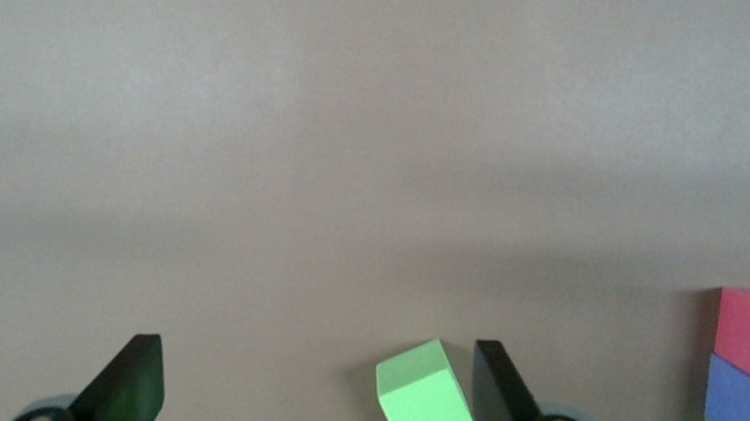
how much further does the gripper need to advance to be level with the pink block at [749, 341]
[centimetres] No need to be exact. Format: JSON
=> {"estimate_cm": 25}
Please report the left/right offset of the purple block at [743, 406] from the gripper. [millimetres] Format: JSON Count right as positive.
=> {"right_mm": 323}
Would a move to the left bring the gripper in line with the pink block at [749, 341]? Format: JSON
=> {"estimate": false}
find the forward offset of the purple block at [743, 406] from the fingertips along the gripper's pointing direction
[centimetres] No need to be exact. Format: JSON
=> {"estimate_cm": 24}
